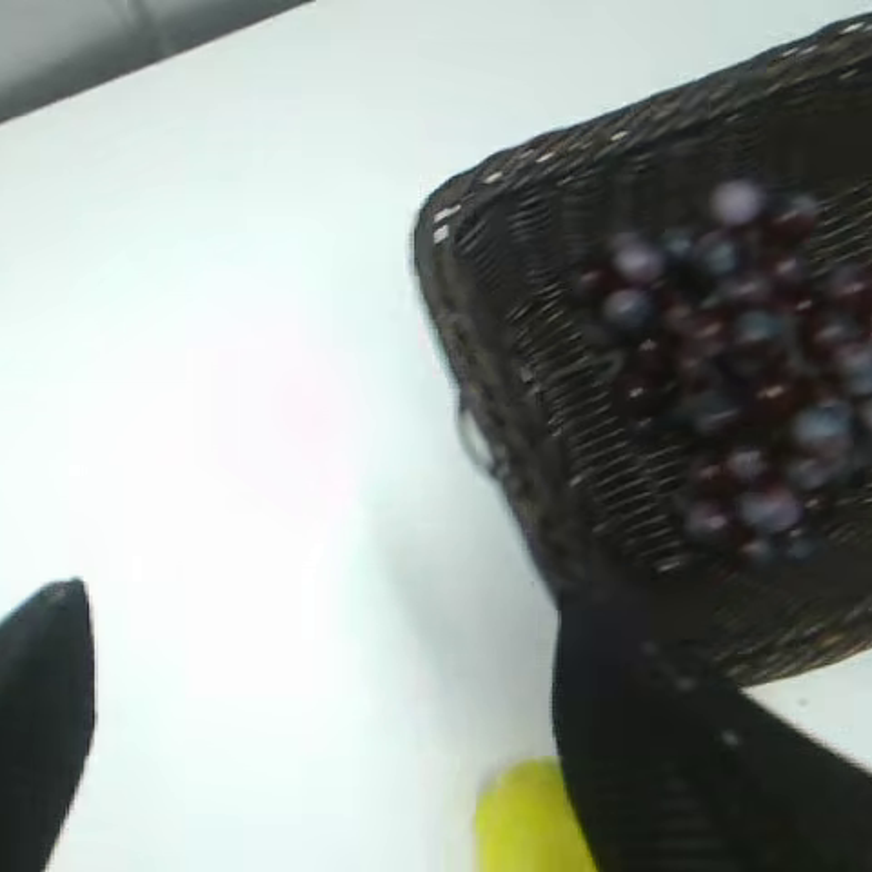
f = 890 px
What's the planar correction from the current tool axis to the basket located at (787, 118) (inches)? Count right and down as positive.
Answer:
[7.7, -2.2]
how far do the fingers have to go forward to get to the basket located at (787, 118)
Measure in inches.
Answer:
11.5
